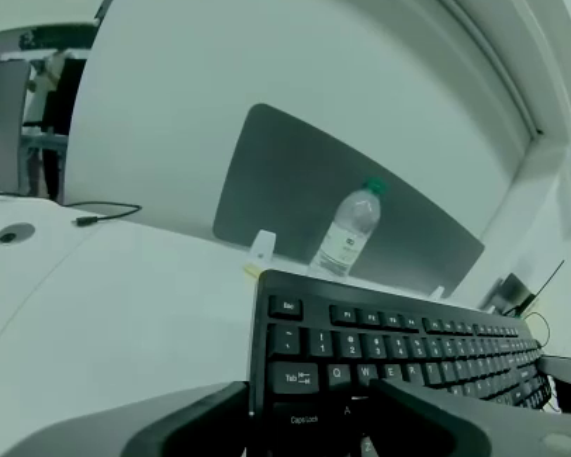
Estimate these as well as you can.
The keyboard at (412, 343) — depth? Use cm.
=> I'd estimate 11 cm.
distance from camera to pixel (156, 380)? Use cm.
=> Maybe 14 cm.
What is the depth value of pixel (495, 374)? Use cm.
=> Somewhere near 10 cm.
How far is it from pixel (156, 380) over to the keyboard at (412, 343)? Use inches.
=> It's about 8 in.
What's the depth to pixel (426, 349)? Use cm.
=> Maybe 11 cm.
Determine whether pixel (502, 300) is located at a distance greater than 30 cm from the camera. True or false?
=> True.
